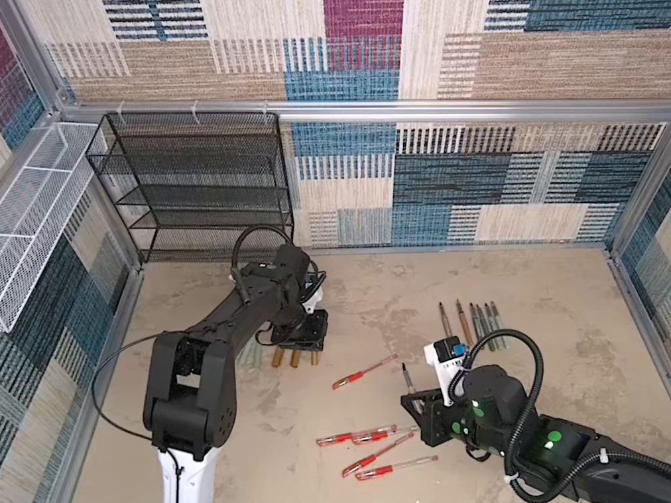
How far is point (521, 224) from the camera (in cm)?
122.3
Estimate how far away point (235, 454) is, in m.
0.913
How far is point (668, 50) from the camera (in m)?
0.901
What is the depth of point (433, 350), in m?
0.720
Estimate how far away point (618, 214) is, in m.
1.195
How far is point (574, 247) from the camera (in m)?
1.260
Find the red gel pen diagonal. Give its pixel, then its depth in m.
(367, 460), 0.897 m
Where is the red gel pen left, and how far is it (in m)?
(353, 439), 0.921 m
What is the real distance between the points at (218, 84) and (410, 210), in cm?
49.6
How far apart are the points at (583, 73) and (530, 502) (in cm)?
77.4
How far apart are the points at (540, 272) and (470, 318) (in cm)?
23.3
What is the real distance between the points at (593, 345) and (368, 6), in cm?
78.1
